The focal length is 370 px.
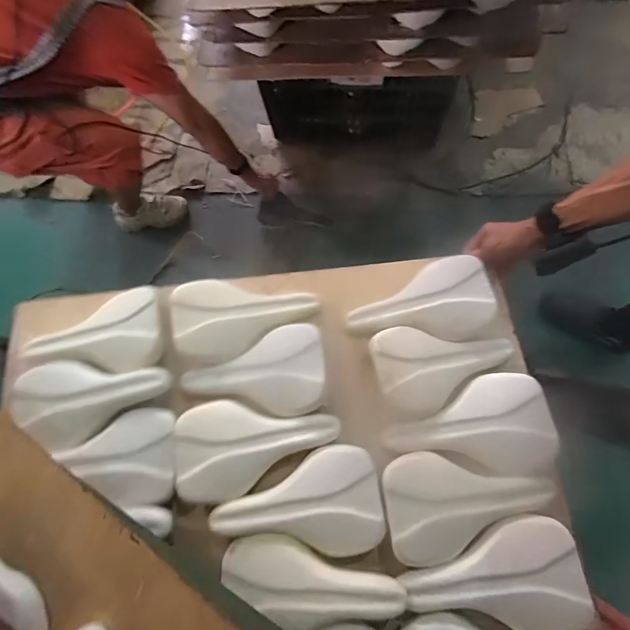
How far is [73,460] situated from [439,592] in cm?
49.6

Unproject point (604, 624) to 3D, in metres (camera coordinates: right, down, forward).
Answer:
(0.377, 0.402, 0.481)

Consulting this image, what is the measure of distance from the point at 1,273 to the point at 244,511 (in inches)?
72.93

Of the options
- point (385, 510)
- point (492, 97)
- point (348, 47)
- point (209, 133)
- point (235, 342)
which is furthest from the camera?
point (492, 97)

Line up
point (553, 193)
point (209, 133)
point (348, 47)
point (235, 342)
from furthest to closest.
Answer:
point (553, 193) > point (209, 133) > point (348, 47) > point (235, 342)

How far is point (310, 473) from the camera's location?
0.490 meters

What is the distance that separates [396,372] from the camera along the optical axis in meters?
0.511

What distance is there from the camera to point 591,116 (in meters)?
1.398

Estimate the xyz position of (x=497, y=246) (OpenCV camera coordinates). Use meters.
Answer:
(0.280, -0.106, 0.558)

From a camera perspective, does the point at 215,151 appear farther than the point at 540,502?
Yes

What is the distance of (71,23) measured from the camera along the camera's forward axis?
774 mm

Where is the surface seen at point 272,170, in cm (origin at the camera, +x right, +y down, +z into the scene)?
(-16.4, -56.7, 144.2)

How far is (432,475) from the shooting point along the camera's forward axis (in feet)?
1.590

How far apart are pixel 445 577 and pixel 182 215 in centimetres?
135.5

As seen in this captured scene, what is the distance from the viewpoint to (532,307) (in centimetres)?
119.6

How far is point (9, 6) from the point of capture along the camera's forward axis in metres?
0.722

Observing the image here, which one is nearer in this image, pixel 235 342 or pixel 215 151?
pixel 235 342

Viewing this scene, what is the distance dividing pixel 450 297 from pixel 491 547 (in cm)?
32.8

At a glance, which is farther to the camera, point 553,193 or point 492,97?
point 492,97

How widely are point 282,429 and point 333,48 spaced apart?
847mm

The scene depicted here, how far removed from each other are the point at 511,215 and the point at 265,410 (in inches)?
47.36

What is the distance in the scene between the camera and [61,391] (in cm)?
54.3

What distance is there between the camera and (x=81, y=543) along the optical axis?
0.363m
